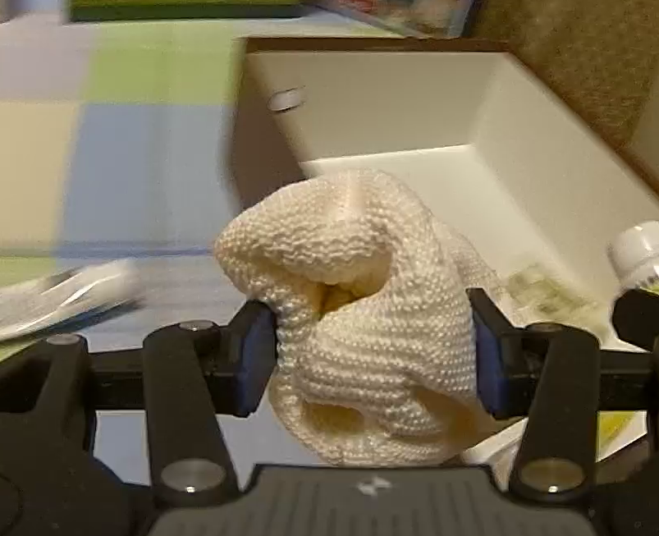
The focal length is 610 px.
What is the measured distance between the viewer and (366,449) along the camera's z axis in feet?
0.46

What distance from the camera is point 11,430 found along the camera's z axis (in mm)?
68

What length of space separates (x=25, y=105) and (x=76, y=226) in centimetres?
15.5

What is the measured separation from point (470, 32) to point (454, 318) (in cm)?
75.4

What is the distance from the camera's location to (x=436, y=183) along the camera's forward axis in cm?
52.0

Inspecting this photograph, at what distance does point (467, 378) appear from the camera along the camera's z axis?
125 millimetres

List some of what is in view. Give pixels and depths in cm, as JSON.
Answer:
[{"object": "bunched cream knitted cloth", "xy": [357, 286], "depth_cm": 13.7}, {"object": "leaflet", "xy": [30, 301], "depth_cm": 34.5}, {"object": "white bin", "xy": [521, 139], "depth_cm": 49.7}, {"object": "checked tablecloth", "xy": [6, 139], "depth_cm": 44.1}]

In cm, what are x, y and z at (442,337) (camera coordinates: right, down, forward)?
(2.3, 1.5, 12.5)

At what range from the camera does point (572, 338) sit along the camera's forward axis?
0.10 meters

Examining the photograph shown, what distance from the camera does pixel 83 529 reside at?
5.6 centimetres

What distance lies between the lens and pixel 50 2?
591 millimetres

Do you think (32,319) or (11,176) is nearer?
(32,319)

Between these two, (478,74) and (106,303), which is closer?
(106,303)

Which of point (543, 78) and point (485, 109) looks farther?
point (485, 109)

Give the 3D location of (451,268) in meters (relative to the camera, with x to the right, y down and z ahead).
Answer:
(0.026, 0.000, 0.129)

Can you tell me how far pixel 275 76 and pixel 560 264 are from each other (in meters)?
0.27

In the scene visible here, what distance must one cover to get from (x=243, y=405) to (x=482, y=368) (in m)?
0.05

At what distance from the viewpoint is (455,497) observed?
2.47 inches
